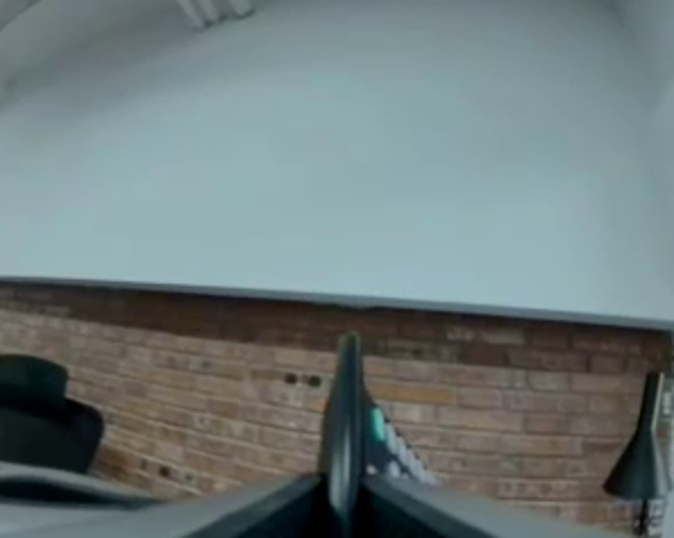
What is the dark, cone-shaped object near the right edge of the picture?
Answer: It appears to be the shade of a lamp.
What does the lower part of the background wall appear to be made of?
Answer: Reddish-brown bricks
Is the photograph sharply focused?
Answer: No, the photograph is rather soft and blurry.
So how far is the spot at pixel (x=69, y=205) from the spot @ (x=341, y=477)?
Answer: approx. 158.2 cm
